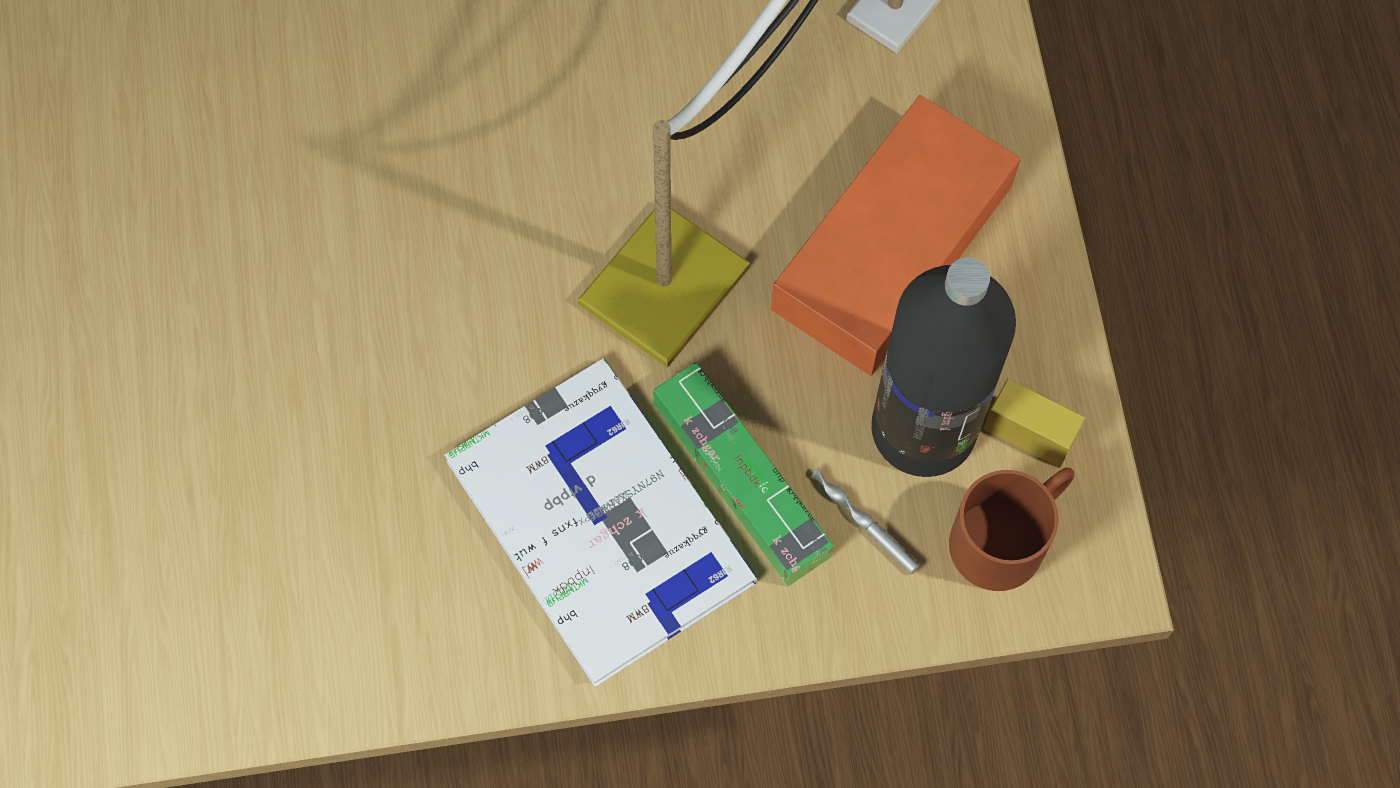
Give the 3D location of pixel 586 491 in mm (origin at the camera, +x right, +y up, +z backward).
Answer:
(-92, -79, -1862)

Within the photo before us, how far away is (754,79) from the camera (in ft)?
5.88

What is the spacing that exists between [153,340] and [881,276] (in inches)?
23.96

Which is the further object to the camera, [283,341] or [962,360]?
[283,341]

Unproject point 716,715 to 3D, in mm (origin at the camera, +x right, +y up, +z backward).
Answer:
(19, -362, -2589)

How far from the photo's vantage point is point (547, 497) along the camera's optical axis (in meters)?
1.86

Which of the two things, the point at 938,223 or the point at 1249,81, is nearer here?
the point at 938,223

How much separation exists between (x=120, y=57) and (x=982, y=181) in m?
0.76

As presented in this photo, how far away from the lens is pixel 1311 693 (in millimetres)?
2604

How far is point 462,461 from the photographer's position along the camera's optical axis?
1.87 m

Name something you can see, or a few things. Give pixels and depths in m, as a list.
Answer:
- mug (1006, 527): 1.868 m

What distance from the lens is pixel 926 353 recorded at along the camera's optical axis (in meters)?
1.66

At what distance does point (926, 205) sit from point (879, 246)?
0.180ft

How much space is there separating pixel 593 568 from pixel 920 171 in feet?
1.41

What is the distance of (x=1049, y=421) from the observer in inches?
72.94

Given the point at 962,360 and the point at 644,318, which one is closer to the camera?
the point at 962,360

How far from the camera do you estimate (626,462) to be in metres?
1.87

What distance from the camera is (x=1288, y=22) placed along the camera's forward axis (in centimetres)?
290.5
